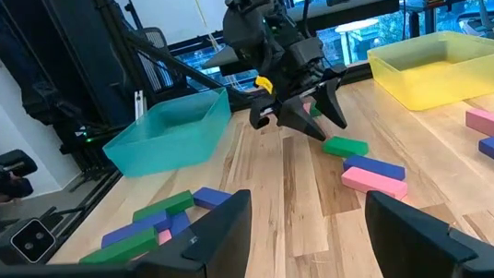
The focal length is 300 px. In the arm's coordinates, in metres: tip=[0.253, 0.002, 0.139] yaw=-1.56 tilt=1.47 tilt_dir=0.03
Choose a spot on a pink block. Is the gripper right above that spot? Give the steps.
Pink block: at (491, 124)
Where the gripper would land: below the image
Gap right in the image ≈ 0.225 m
Gap up in the image ≈ 0.267 m
Image right, in the arm's axes = (cos(yaw), sin(yaw)) = (cos(-1.56), sin(-1.56)) = (0.011, -1.000)
Image up, in the arm's axes = (-sin(yaw), cos(yaw)) = (1.000, 0.011)
Move = gap right × image right + gap up × image up = 0.225 × (0.011, -1.000) + 0.267 × (1.000, 0.011) = (0.269, -0.222) m
New position = tip + move = (0.253, 0.002) + (0.269, -0.222) = (0.522, -0.220) m
Length of the move = √(0.269² + (-0.222)²) = 0.349 m
Lined up (within 0.02 m)? 0.349 ≥ 0.02, so no
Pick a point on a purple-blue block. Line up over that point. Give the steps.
Purple-blue block: at (158, 221)
Where the gripper would land: below the image
Gap right in the image ≈ -0.199 m
Gap up in the image ≈ 0.188 m
Image right, in the arm's axes = (cos(yaw), sin(yaw)) = (cos(-1.56), sin(-1.56)) = (0.011, -1.000)
Image up, in the arm's axes = (-sin(yaw), cos(yaw)) = (1.000, 0.011)
Move = gap right × image right + gap up × image up = -0.199 × (0.011, -1.000) + 0.188 × (1.000, 0.011) = (0.186, 0.201) m
New position = tip + move = (0.253, 0.002) + (0.186, 0.201) = (0.439, 0.203) m
Length of the move = √(0.186² + 0.201²) = 0.274 m
Lined up already (within 0.02 m)? 0.274 ≥ 0.02, so no
